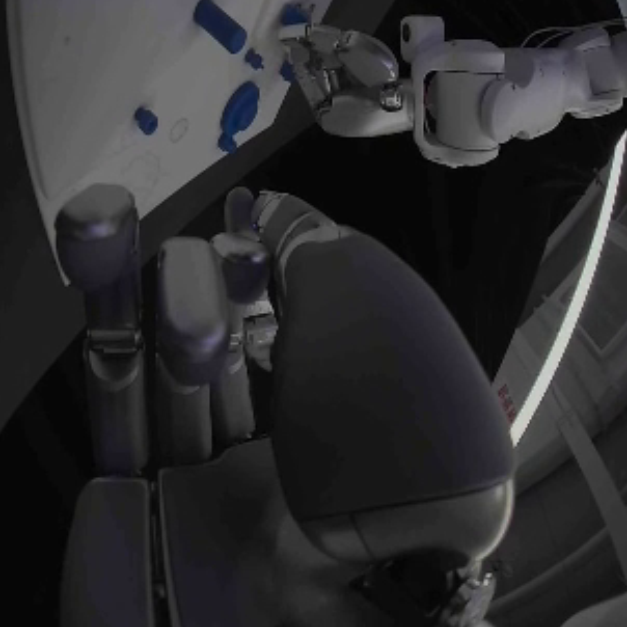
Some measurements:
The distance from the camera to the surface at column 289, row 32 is 0.22 m.
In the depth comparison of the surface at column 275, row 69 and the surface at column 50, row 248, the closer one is the surface at column 50, row 248.
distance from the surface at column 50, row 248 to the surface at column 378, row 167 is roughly 0.87 m
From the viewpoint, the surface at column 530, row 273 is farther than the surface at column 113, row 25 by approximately 1.01 m.
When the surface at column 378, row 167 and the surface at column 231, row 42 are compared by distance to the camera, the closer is the surface at column 231, row 42.
